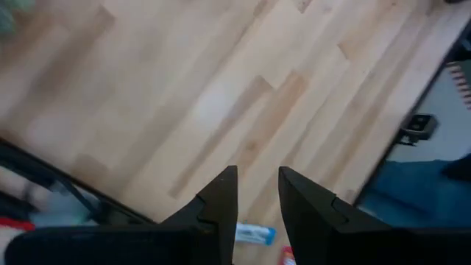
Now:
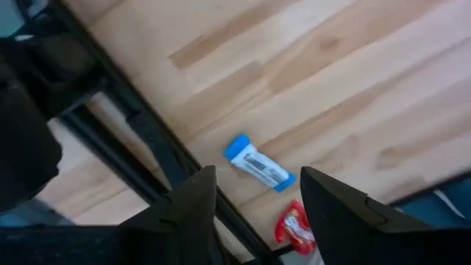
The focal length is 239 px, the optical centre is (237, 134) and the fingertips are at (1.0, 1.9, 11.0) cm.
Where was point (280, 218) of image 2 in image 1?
[280, 262]
